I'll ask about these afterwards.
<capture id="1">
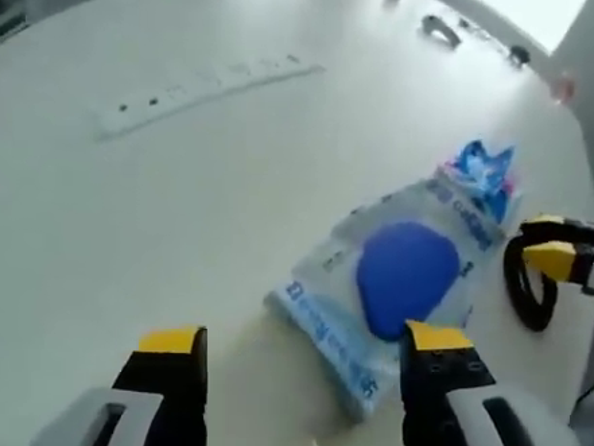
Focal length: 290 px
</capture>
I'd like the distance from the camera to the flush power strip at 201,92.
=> Approximately 27.5 centimetres.
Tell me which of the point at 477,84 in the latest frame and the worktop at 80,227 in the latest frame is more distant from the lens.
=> The point at 477,84 in the latest frame.
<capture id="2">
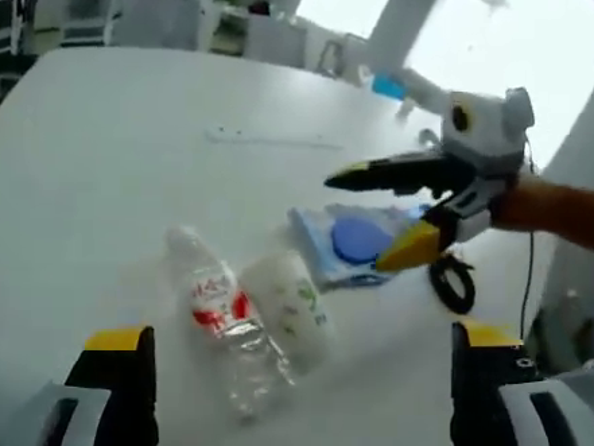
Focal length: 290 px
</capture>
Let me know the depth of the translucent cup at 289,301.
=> Approximately 22.6 centimetres.
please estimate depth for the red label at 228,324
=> Approximately 19.6 centimetres.
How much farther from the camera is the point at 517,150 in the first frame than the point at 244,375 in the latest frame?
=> 19.5 centimetres.
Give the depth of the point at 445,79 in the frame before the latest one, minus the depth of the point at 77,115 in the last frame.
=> 8.0 centimetres.
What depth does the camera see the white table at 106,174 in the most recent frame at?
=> Approximately 31.3 centimetres.
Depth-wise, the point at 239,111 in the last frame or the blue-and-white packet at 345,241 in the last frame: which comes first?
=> The blue-and-white packet at 345,241 in the last frame.
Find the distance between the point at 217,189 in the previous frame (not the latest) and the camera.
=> Approximately 22.1 centimetres.
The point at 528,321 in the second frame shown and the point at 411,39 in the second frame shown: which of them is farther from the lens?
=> The point at 411,39 in the second frame shown.
